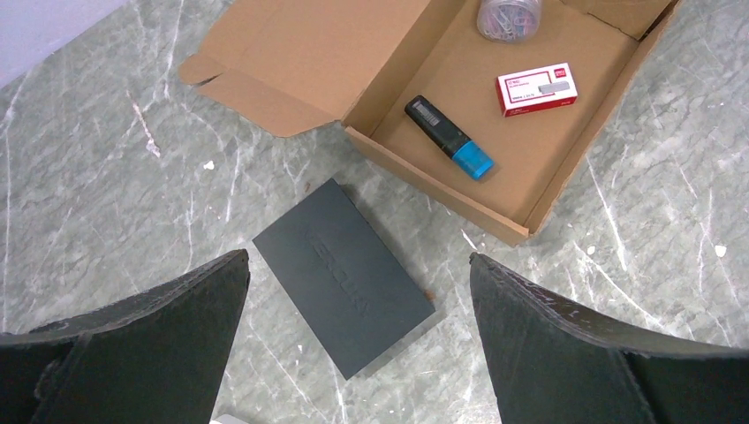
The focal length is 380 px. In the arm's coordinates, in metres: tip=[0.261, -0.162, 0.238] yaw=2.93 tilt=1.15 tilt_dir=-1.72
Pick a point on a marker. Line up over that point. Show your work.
Marker: pixel (445, 134)
Going straight down, the gripper lands at: (396, 291)
Offset right in the picture ≈ 0.050 m
Offset up in the picture ≈ 0.150 m
Picture right, in the arm's axes = (cos(yaw), sin(yaw)) = (cos(2.93), sin(2.93)) = (-0.978, 0.210)
Picture up, in the arm's axes = (-sin(yaw), cos(yaw)) = (-0.210, -0.978)
Move = offset right × picture right + offset up × picture up = 0.050 × (-0.978, 0.210) + 0.150 × (-0.210, -0.978) = (-0.080, -0.136) m
New position = tip + move = (0.261, -0.162) + (-0.080, -0.136) = (0.181, -0.298) m
Distance to move = √((-0.080)² + (-0.136)²) = 0.158 m
Lined up already (within 0.02 m)? 0.158 ≥ 0.02, so no
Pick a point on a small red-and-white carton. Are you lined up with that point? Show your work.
Small red-and-white carton: pixel (539, 88)
Going straight down, the gripper lands at: (396, 291)
Offset right in the picture ≈ 0.142 m
Offset up in the picture ≈ 0.193 m
Picture right, in the arm's axes = (cos(yaw), sin(yaw)) = (cos(2.93), sin(2.93)) = (-0.978, 0.210)
Picture up, in the arm's axes = (-sin(yaw), cos(yaw)) = (-0.210, -0.978)
Move = offset right × picture right + offset up × picture up = 0.142 × (-0.978, 0.210) + 0.193 × (-0.210, -0.978) = (-0.179, -0.159) m
New position = tip + move = (0.261, -0.162) + (-0.179, -0.159) = (0.082, -0.321) m
Distance to move = √((-0.179)² + (-0.159)²) = 0.239 m
Lined up (within 0.02 m)? 0.239 ≥ 0.02, so no
